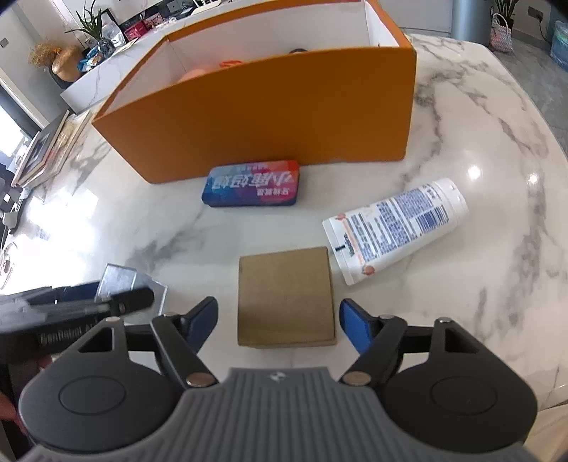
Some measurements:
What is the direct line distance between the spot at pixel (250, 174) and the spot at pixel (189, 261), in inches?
3.9 in
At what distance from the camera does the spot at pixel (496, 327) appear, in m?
0.144 m
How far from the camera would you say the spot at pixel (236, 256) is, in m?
0.225 m
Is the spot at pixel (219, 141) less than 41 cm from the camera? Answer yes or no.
yes
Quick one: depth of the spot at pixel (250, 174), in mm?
241 mm
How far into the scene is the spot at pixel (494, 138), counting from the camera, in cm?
20.9 cm
